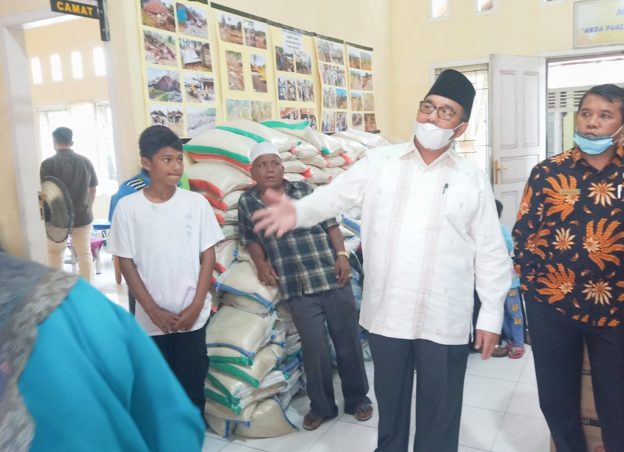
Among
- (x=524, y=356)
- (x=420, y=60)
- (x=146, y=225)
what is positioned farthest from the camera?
(x=420, y=60)

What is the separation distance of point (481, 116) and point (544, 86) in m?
1.38

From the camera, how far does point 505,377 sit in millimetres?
3043

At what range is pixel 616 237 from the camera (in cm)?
173

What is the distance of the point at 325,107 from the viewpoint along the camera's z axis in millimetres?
4598

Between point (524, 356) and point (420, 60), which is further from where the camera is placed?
point (420, 60)

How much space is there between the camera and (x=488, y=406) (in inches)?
106

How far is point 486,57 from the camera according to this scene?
5.95 m

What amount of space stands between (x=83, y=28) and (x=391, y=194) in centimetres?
742

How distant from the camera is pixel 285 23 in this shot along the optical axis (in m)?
4.13

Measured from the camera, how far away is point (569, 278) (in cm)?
179

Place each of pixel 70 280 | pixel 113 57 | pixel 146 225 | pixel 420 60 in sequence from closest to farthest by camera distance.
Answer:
pixel 70 280 → pixel 146 225 → pixel 113 57 → pixel 420 60

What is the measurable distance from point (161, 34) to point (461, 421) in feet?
8.55

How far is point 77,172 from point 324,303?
10.0ft

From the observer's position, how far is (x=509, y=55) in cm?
512

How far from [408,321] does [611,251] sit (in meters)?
0.72

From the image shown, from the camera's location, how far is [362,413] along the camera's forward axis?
260 centimetres

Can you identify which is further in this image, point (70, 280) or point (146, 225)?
point (146, 225)

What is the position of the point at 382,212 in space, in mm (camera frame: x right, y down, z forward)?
(224, -43, 1698)

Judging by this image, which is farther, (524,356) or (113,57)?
(524,356)

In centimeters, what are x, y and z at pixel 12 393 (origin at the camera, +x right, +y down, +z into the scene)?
(-33, 19, 59)

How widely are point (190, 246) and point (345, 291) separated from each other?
0.82 metres

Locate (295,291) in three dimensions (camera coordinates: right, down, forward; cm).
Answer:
(-8, 32, 255)
